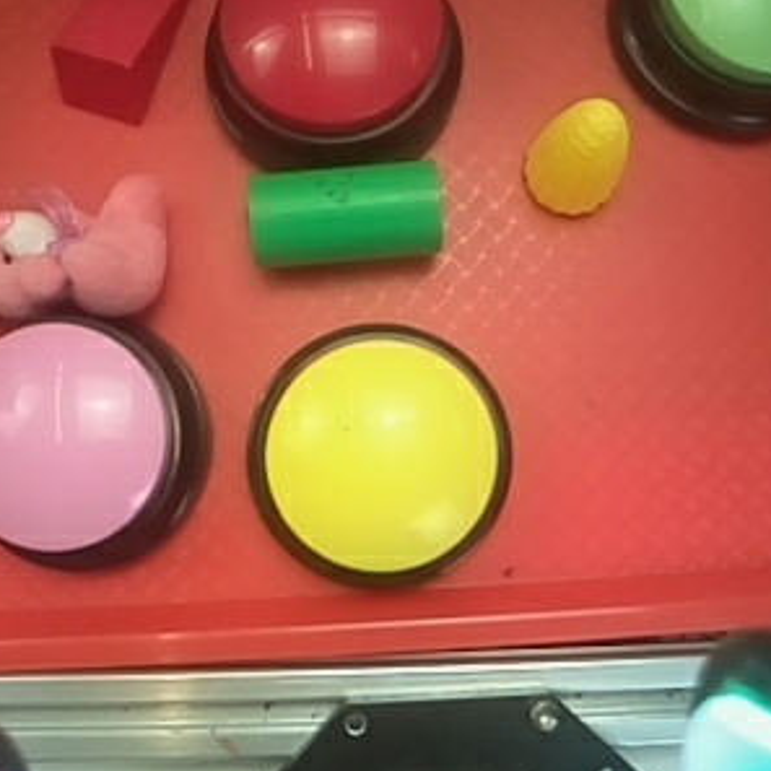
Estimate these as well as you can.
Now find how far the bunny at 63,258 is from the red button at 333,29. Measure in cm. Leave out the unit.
10.7
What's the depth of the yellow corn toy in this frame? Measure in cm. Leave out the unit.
26.5
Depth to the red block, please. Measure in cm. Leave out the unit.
27.2
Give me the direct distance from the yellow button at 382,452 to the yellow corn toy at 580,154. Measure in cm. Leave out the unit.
11.2
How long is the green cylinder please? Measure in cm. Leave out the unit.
6.1
